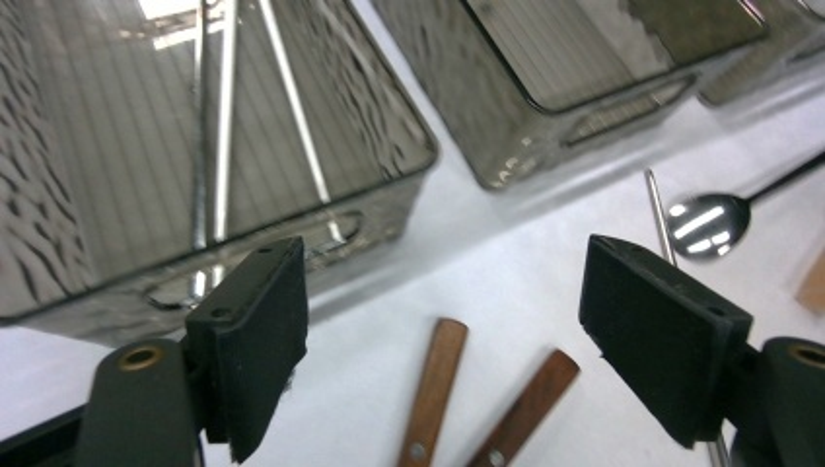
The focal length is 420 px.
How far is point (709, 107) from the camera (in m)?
0.30
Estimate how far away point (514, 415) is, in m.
0.20
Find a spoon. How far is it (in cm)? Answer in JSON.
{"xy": [709, 218], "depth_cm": 25.9}
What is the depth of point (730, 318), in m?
0.07
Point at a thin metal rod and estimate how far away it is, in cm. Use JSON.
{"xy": [230, 76], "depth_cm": 24.8}
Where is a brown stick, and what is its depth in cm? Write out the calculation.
Position in the image: (553, 376)
Edges: (512, 405), (538, 425)
Span in the image = √((538 - 512)² + (425 - 405)²) = 33 px
True span ≈ 1.5 cm
Depth = focal length × true span / span in the image = 420 × 1.5 / 33 = 19.1 cm
